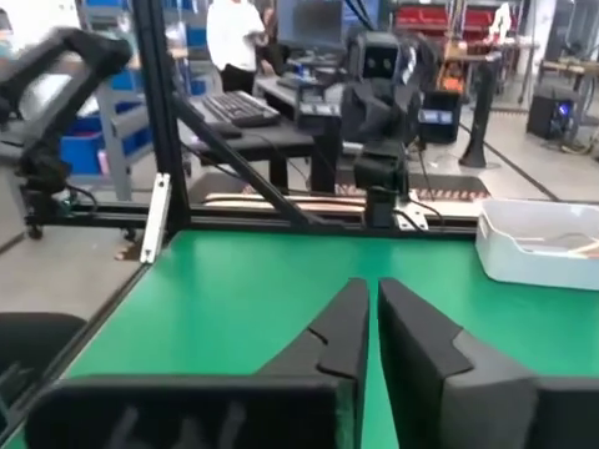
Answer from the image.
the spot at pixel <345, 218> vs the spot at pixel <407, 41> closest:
spot at pixel <407, 41>
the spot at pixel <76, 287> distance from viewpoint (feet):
7.0
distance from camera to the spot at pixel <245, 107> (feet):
4.4
